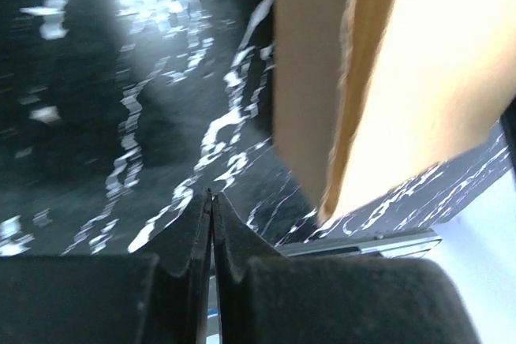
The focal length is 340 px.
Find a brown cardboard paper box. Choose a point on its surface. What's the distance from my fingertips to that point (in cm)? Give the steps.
Where the fingertips would meet: at (210, 198), depth ~ 14.9 cm
Brown cardboard paper box: at (413, 44), depth ~ 9.5 cm
Ahead = object depth - fingertip depth = 9.5 - 14.9 = -5.4 cm
Right of the fingertips ~ 5.8 cm
Down from the fingertips ~ -5.0 cm
Distance = sqrt(ahead**2 + right**2 + down**2) = sqrt((-5.4)**2 + 5.8**2 + (-5.0)**2) = 9.4 cm
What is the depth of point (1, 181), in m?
0.124
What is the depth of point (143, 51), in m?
0.114
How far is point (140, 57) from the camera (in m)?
0.115
